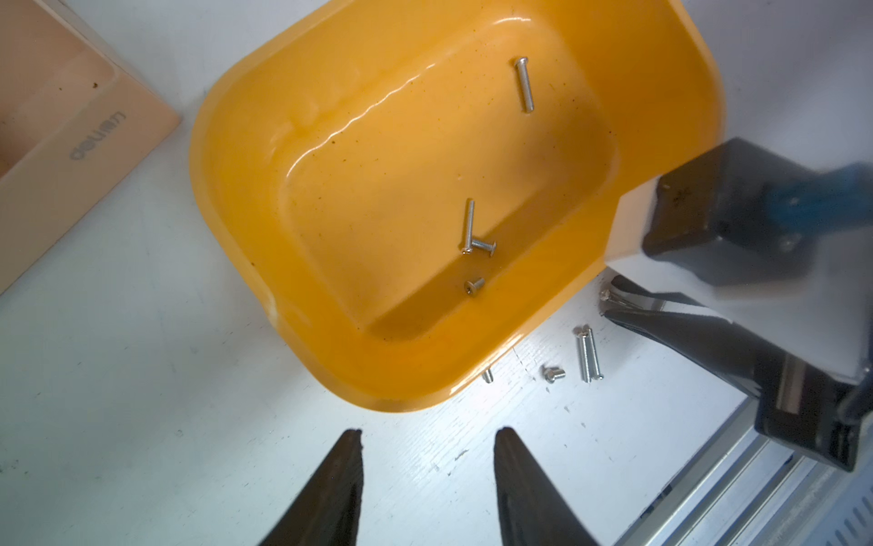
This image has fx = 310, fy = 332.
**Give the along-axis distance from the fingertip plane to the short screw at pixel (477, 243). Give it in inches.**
4.8 in or so.

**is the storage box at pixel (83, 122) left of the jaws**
yes

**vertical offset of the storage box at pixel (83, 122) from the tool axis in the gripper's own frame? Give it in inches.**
Go 3.2 in up.

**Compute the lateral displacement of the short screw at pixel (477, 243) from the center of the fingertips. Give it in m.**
About 0.030 m right, I think.

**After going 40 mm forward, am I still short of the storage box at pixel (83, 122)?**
yes

